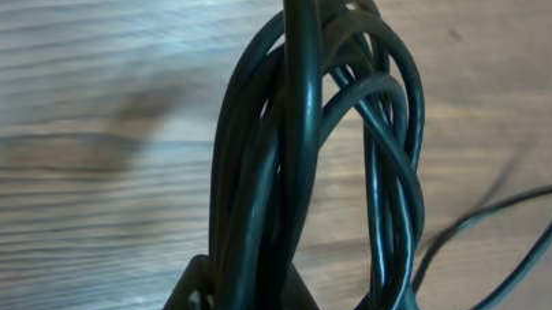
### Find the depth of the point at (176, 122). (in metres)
approx. 0.204 metres

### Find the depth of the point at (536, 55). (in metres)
approx. 0.281 metres

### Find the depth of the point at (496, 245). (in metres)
approx. 0.283 metres

